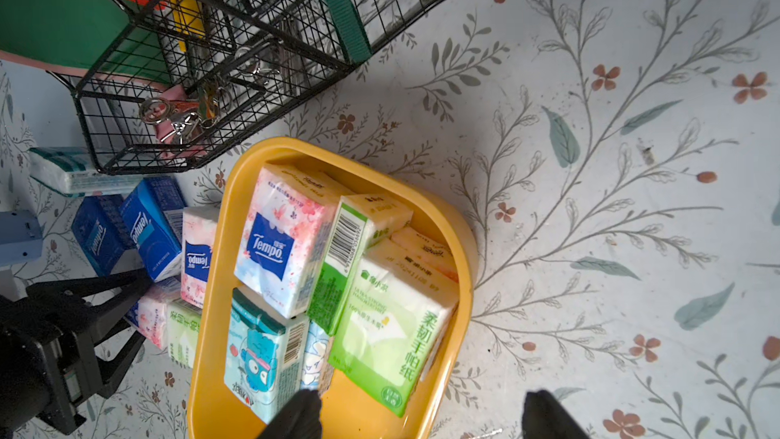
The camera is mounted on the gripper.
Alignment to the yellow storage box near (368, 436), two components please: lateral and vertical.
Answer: left 46 millimetres, then down 182 millimetres
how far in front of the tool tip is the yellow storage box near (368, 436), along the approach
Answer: approximately 106 millimetres
